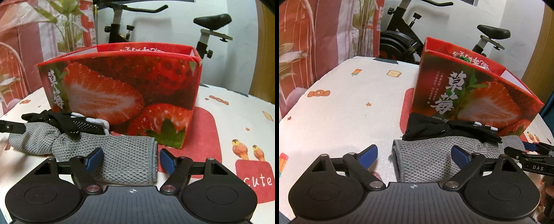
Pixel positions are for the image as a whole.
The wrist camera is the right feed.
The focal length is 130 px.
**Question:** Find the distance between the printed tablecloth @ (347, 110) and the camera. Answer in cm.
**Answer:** Close to 22.7 centimeters.

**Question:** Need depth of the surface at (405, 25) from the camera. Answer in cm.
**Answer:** That's 68.0 centimeters.

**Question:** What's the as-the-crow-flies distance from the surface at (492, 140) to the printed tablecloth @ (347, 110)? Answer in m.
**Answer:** I get 0.278 meters.

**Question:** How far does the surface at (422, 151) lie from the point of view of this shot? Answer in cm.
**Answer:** Roughly 15.7 centimeters from the viewpoint.

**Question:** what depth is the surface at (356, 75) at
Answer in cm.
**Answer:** Depth: 33.0 centimeters.

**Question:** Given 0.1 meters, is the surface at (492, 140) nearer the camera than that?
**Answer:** No.

